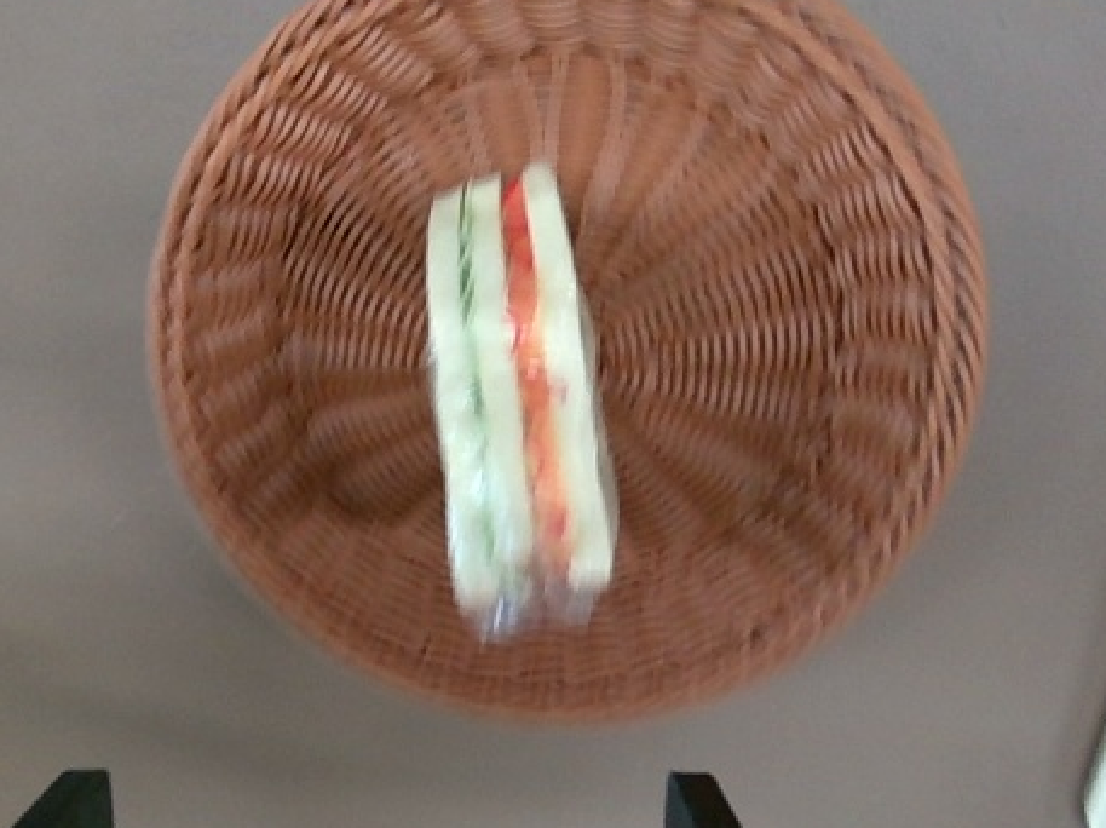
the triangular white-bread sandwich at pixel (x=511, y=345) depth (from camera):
0.301 m
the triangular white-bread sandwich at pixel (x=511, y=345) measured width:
0.051 m
